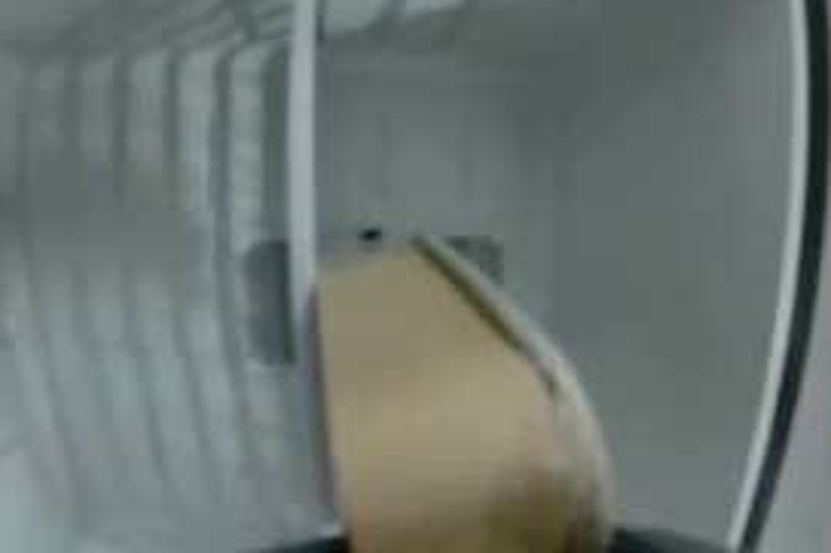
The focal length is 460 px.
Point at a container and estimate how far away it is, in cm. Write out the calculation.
Location: (450, 508)
Endpoints: (335, 493), (602, 441)
Size in pixels = √((602 - 335)² + (493 - 441)²) = 272 px
Real size ≈ 4.9 cm
Distance from the camera = focal length × real size / size in pixels = 460 × 4.9 / 272 = 8.3 cm
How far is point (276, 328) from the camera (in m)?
0.30
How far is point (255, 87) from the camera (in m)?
0.26
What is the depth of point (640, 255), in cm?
25.7
